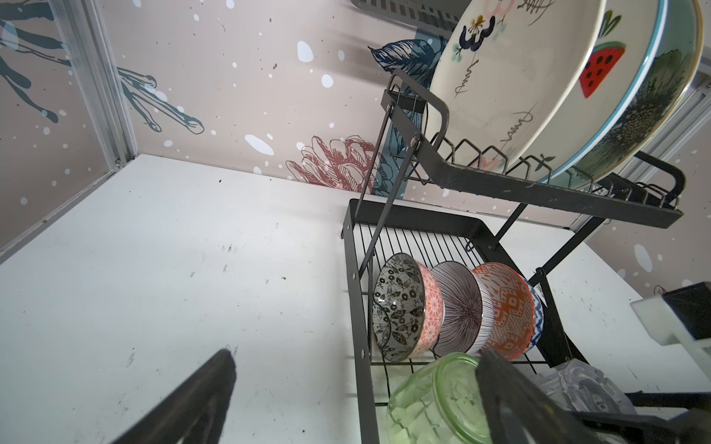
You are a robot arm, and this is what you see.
> To put the dish rack at [620, 201] at the image centre by turning the camera, should the camera turn right or left?
right
> If a printed copy of the photo were rotated by 180 degrees once, where would the orange floral bowl at [507, 287] be, right or left?
left
> Turn this picture through a half turn: is the orange floral bowl at [507, 287] then on the right or left of it?
left
